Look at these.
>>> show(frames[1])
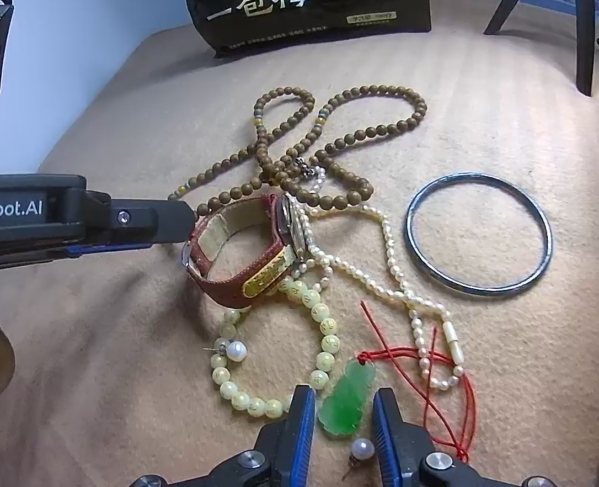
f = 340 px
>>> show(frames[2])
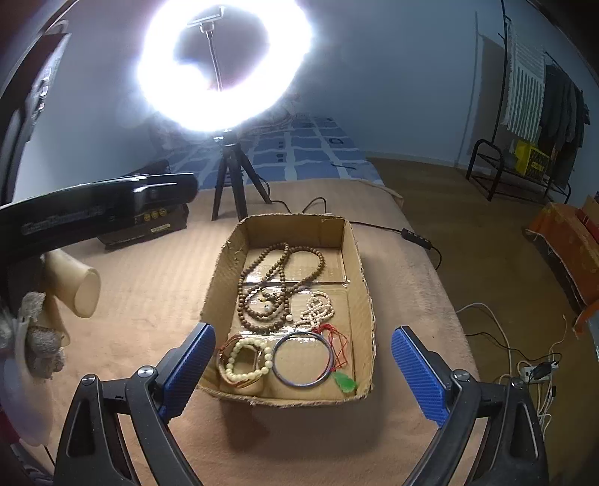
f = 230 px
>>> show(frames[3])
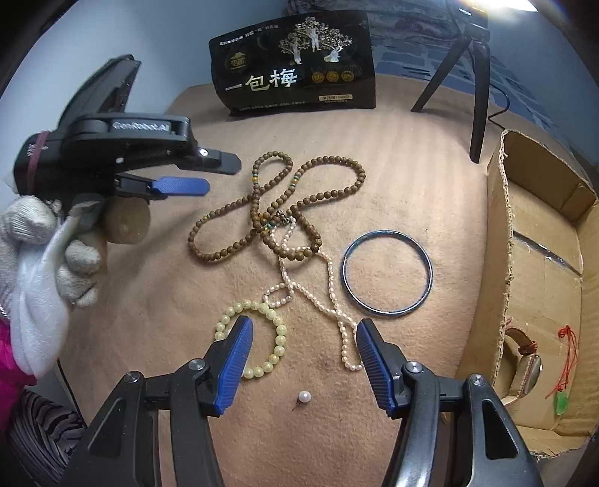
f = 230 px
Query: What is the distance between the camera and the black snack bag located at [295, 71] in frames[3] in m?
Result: 0.237 meters
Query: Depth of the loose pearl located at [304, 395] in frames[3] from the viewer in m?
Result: 0.135 meters
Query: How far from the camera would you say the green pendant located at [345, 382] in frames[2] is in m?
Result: 0.222 meters
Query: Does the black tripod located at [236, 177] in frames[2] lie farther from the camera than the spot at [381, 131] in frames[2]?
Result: nope
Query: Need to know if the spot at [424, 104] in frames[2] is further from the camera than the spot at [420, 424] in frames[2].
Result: yep
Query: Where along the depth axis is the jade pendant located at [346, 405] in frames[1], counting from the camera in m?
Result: 0.116 meters
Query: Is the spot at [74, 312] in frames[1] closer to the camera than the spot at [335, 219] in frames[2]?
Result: yep
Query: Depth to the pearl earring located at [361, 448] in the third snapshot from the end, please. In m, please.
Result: 0.104 meters
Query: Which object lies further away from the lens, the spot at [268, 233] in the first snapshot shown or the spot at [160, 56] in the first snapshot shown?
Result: the spot at [160, 56] in the first snapshot shown
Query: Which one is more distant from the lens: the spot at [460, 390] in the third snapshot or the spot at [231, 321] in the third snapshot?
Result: the spot at [231, 321] in the third snapshot
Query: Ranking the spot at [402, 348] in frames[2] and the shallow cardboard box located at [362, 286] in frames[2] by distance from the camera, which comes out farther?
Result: the shallow cardboard box located at [362, 286] in frames[2]
